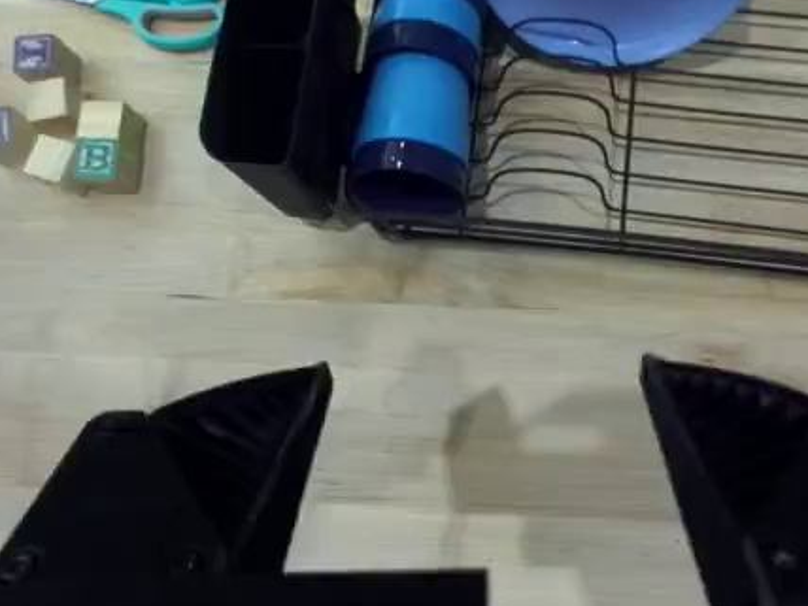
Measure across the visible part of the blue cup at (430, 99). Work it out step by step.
Actual size ≈ 6.4 cm
Opposite edges: (369, 94), (470, 103)
Size in pixels = √((470 - 369)² + (103 - 94)²) = 101 px
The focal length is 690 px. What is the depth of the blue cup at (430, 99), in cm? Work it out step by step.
Depth = focal length × actual size / size in pixels = 690 × 6.4 / 101 = 43.7 cm
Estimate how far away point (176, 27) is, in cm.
53.5
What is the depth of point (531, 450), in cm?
46.0
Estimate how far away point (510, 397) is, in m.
0.468
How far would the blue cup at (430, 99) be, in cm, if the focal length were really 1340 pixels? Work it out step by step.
Depth = focal length × actual size / size in pixels = 1340 × 6.4 / 101 = 84.9 cm
